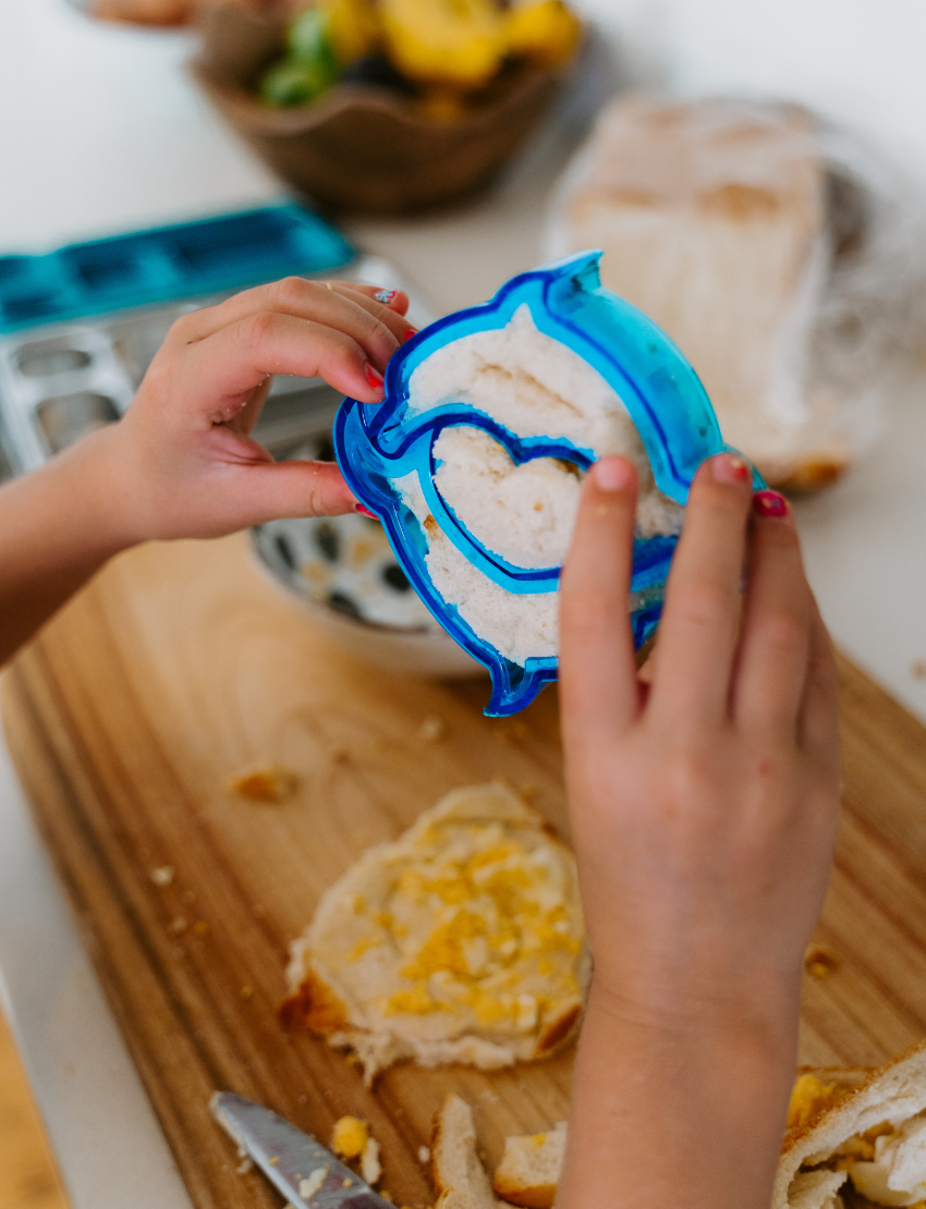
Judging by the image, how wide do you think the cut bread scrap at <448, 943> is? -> 9.9 cm.
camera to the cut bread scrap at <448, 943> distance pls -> 45.9 cm.
